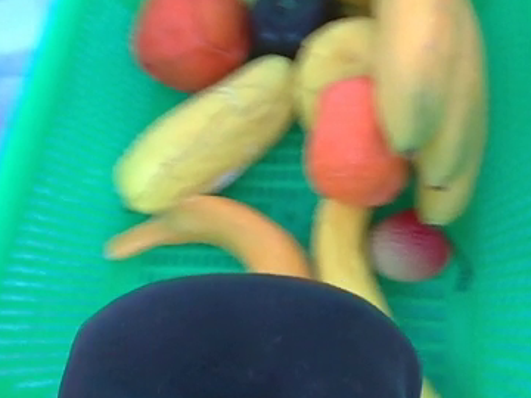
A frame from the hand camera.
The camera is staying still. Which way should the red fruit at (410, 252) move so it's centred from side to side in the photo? left
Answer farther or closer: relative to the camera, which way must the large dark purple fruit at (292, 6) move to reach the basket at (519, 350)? closer
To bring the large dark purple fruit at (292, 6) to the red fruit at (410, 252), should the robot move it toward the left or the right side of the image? right
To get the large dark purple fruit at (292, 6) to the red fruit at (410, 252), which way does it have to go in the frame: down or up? down
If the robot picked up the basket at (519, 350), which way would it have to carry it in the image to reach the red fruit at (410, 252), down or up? up
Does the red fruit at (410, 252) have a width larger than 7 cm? nope
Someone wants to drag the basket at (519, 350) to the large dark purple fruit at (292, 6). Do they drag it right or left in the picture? left
